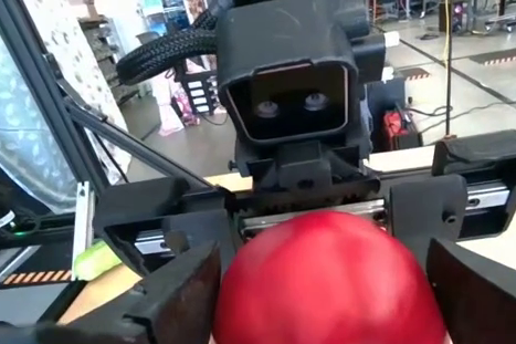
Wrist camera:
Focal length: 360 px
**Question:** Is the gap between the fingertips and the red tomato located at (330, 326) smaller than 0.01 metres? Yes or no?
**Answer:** no

